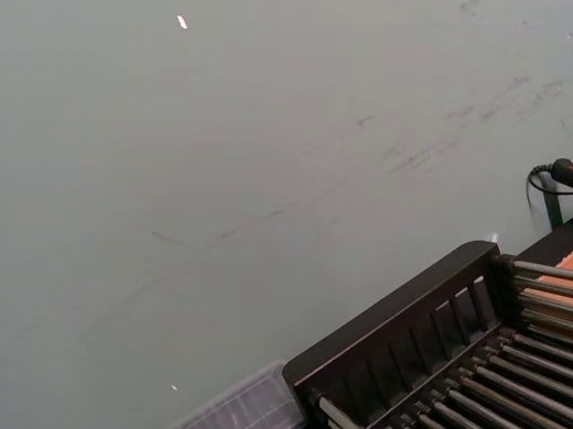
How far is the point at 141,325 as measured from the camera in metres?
0.440

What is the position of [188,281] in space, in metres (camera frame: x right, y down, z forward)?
(-0.098, 0.067, 0.441)

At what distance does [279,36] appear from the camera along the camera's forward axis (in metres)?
0.386

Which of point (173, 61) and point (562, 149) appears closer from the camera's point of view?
point (173, 61)

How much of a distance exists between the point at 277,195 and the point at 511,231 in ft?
1.160

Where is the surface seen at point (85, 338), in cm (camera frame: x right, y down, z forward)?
(-19.6, 12.1, 42.8)

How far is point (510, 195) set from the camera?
0.572 metres

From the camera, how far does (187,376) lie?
1.551 ft

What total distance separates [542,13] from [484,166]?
19.2cm

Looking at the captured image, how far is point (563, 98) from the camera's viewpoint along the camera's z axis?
0.565 m

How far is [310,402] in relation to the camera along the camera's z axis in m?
0.373

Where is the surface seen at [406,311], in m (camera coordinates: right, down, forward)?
(0.104, 0.085, 0.379)

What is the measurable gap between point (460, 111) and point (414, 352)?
0.280 m

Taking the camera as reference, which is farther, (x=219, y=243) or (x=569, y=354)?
(x=219, y=243)

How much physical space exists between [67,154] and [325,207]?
0.249 m

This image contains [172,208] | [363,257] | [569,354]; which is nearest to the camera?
[569,354]

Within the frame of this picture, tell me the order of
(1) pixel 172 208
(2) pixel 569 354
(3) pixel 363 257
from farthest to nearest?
(3) pixel 363 257 → (1) pixel 172 208 → (2) pixel 569 354

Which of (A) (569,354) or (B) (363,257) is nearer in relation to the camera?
(A) (569,354)

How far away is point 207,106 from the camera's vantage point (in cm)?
39.1

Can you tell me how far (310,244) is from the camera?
0.473 m

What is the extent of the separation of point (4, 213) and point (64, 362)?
157 millimetres

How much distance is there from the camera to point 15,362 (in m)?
0.418

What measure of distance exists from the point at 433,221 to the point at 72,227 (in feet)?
1.296
